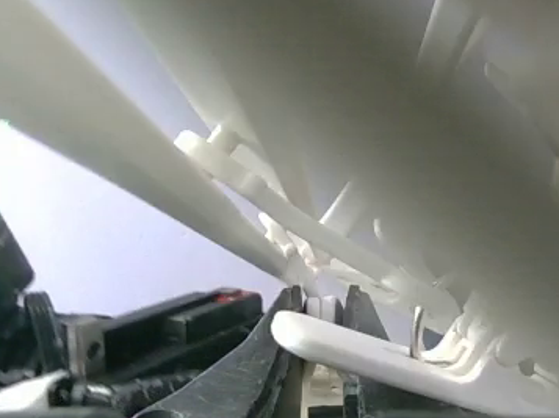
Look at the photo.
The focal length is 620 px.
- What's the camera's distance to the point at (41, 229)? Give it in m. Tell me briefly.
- The point at (41, 229) lies at roughly 0.763 m from the camera.
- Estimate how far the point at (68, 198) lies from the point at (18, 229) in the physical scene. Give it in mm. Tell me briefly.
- The distance of the point at (18, 229) from the point at (68, 198) is about 67 mm.
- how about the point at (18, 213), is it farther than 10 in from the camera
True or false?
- true
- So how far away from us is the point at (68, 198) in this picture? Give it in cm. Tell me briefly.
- From the viewpoint of this photo, the point at (68, 198) is 77.0 cm away.
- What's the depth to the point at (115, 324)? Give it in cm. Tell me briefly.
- The camera sees the point at (115, 324) at a depth of 22.5 cm.
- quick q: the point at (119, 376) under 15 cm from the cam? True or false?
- false
